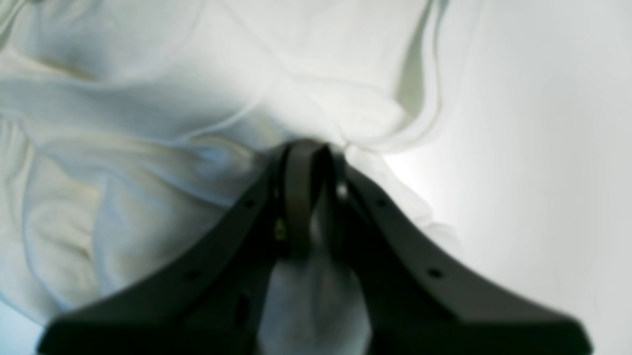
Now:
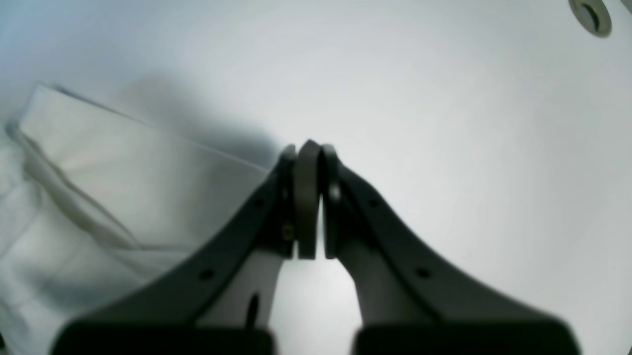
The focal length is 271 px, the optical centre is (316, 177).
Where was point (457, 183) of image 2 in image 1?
out of view
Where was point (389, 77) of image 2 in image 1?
out of view
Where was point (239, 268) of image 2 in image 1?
on the gripper
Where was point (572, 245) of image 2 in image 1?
out of view
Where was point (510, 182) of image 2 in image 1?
out of view
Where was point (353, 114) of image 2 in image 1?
out of view
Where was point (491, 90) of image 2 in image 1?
out of view
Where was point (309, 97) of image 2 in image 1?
out of view
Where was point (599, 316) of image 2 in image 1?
out of view
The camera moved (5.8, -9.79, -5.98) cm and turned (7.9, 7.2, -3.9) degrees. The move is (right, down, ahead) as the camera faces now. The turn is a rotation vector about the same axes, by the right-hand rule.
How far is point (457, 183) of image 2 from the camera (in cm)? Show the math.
Same point in image 1: out of view, so can't triangulate
Depth by eye ≈ 22.5 cm
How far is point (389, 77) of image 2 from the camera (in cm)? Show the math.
Same point in image 1: out of view, so can't triangulate
Depth by eye ≈ 22.5 cm
